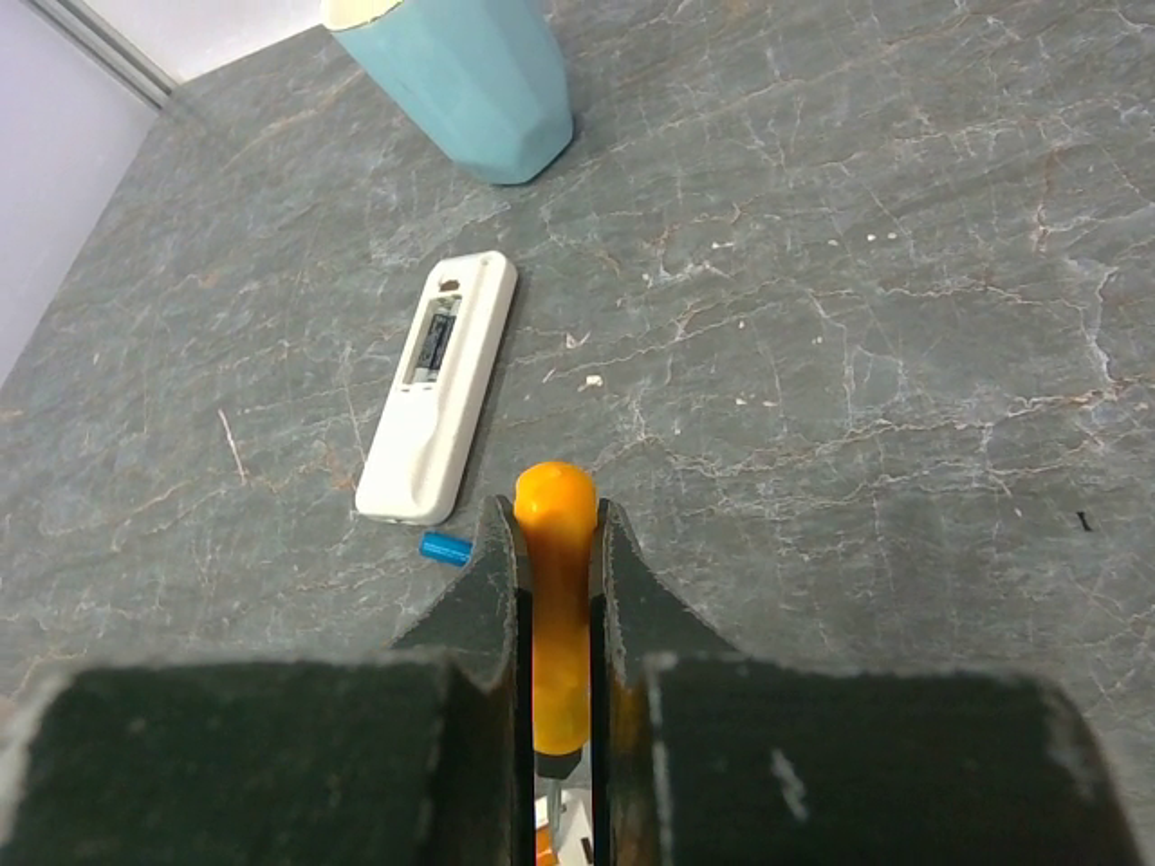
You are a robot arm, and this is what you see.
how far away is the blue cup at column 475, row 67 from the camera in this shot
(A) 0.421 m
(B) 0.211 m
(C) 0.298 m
(C) 0.298 m
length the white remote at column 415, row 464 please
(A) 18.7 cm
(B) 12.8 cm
(B) 12.8 cm
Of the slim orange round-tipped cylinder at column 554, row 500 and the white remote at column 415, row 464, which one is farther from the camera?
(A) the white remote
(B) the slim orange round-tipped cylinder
(A) the white remote
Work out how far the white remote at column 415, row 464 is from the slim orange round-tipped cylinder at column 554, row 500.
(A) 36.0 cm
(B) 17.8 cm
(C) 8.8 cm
(B) 17.8 cm
